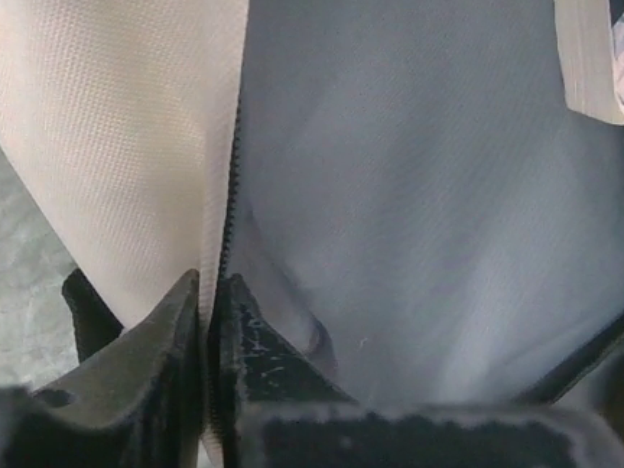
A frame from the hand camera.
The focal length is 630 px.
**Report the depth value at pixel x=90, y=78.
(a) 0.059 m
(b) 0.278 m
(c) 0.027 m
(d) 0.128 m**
(d) 0.128 m

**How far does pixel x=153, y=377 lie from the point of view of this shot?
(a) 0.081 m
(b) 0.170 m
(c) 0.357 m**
(a) 0.081 m

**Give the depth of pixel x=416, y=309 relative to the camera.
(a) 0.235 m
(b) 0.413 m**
(a) 0.235 m

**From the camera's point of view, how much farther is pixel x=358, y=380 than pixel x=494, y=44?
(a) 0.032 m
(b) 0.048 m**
(a) 0.032 m

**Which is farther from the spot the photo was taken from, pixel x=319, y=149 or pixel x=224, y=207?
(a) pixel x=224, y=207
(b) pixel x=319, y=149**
(b) pixel x=319, y=149

